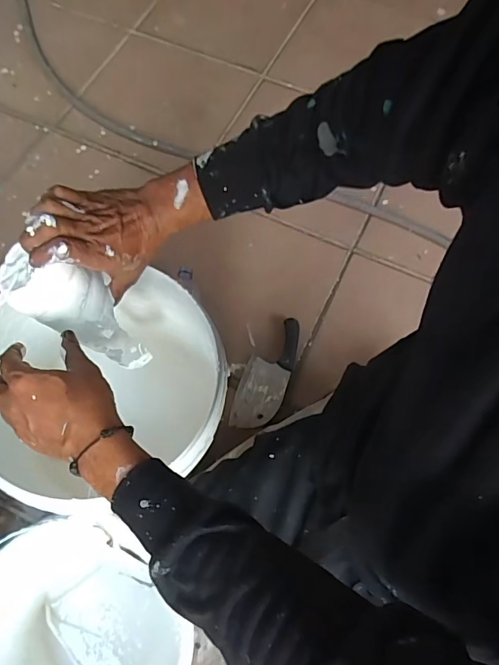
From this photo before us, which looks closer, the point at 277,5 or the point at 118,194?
the point at 118,194

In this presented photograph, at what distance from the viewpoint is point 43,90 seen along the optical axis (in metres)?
1.17

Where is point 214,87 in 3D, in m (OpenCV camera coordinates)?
(-0.102, -0.646, 1.285)

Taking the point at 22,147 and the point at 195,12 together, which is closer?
the point at 22,147

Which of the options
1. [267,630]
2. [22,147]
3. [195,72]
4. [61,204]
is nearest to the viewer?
[267,630]

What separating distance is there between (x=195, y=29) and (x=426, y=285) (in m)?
0.90

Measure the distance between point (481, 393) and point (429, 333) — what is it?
0.06 m

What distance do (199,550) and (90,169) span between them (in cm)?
101.6

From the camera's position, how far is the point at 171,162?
1.09m

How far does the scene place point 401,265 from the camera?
1.01 metres

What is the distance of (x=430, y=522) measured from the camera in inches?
11.91

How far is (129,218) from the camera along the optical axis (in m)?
0.48

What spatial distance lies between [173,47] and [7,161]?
52.3cm

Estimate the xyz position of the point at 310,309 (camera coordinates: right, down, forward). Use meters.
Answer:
(0.125, -0.043, 0.967)

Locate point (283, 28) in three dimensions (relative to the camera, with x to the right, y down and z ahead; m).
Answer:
(0.085, -0.844, 1.390)

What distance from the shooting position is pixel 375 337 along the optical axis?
3.073 ft

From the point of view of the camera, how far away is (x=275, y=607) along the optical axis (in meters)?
0.27

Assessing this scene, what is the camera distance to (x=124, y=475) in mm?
319

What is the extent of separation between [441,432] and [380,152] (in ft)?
0.74

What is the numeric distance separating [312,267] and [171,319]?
45.3 centimetres

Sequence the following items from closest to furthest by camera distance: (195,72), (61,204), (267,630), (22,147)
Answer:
(267,630)
(61,204)
(22,147)
(195,72)

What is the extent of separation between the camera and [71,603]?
25.71 inches
